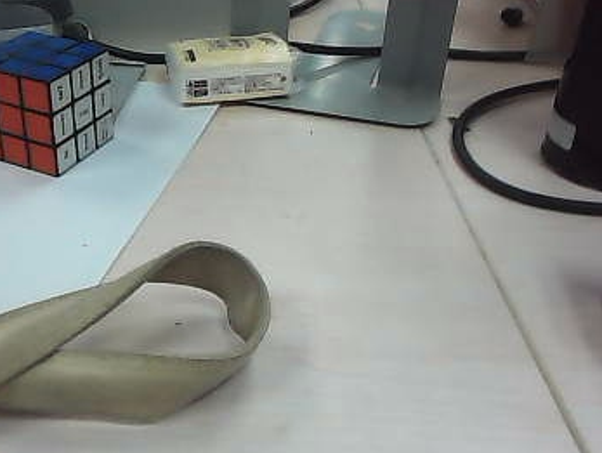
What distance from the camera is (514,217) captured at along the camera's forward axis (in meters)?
0.433

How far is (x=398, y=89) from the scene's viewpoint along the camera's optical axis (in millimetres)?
559

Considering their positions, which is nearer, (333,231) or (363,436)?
(363,436)

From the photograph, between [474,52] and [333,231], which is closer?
[333,231]

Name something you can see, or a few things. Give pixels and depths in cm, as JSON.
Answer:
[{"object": "strap", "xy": [84, 358], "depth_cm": 28.0}]

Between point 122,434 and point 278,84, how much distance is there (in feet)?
0.995

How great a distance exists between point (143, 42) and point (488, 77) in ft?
0.838

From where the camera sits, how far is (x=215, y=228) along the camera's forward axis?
0.399 metres

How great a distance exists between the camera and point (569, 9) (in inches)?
23.68

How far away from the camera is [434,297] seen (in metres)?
0.367

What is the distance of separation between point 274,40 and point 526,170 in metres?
0.186

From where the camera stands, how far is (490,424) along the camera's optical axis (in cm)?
30.4

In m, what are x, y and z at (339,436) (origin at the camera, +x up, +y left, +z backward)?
(-0.076, -0.014, -0.291)

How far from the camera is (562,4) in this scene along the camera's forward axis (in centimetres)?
60.1

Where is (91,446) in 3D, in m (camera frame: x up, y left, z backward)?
(-0.078, 0.074, -0.275)

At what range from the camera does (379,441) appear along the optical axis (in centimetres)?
29.1

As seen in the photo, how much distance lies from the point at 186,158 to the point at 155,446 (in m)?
0.217

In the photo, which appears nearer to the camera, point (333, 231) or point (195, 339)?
point (195, 339)
